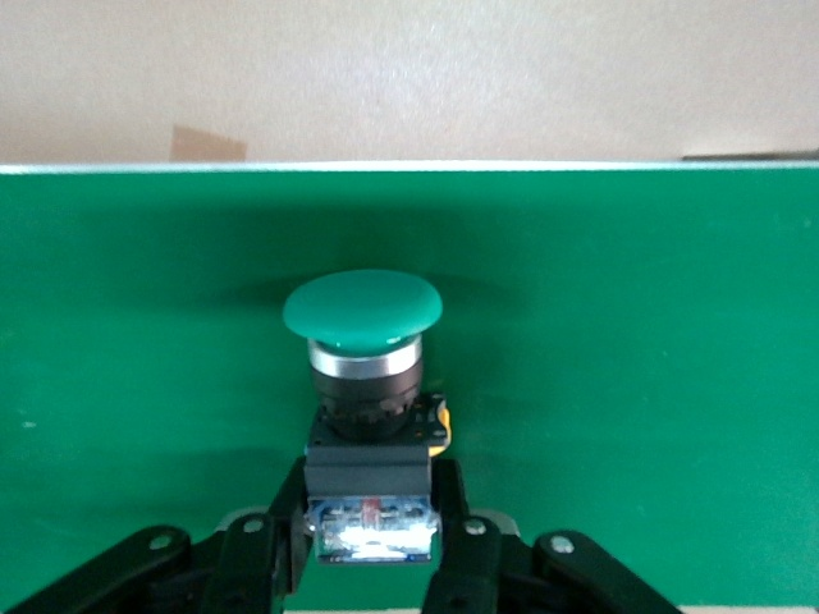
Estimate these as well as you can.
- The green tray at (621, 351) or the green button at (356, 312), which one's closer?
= green button
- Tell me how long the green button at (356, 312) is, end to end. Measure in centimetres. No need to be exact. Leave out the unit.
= 4
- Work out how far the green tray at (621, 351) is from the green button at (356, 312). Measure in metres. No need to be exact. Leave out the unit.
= 0.08
